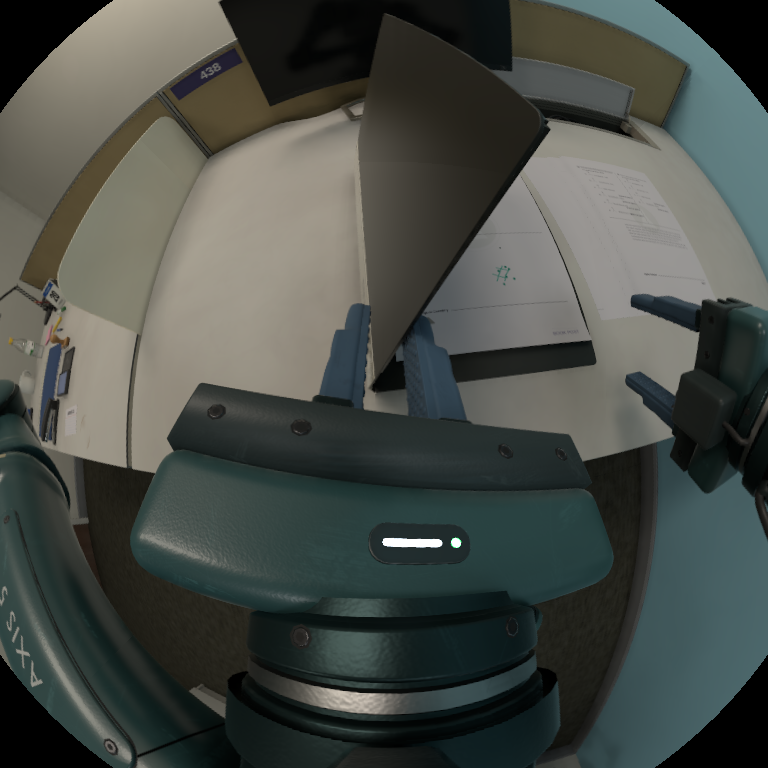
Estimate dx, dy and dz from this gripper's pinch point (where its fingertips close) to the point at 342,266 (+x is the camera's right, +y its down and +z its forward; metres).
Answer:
(-0.051, -0.109, 0.166)

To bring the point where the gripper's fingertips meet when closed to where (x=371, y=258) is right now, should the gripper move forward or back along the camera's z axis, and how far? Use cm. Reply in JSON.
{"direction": "forward", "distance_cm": 6.6}

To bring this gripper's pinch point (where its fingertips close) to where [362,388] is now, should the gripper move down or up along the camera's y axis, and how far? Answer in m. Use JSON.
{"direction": "down", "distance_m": 0.033}

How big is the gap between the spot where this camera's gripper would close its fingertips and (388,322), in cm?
1.8

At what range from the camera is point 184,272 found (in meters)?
0.384

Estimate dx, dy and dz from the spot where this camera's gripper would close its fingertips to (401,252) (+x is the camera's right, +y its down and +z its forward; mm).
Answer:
(7, -34, -19)

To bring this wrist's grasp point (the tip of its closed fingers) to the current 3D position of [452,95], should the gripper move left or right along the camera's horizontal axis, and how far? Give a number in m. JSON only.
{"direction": "right", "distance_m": 0.021}

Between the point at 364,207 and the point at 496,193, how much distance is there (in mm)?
238

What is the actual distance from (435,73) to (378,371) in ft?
0.607

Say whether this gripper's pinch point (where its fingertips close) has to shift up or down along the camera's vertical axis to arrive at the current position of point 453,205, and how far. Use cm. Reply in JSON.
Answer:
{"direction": "up", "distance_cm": 2.3}

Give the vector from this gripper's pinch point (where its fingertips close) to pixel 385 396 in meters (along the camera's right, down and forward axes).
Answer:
(0.000, 0.044, 0.126)

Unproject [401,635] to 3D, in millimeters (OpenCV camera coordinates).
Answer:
(2, 33, 27)

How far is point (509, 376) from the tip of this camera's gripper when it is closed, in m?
0.163

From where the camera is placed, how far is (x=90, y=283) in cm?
26.0

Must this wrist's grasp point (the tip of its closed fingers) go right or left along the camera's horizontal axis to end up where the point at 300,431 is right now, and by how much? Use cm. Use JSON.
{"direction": "left", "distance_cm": 2.0}

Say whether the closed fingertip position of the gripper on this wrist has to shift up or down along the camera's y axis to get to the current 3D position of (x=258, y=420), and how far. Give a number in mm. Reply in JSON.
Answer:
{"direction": "down", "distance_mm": 40}

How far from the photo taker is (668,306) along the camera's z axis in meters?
0.119

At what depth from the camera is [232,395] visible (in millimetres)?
62

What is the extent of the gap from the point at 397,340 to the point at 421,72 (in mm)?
143

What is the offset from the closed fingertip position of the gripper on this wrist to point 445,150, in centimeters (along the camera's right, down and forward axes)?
(1.9, -4.6, -7.9)
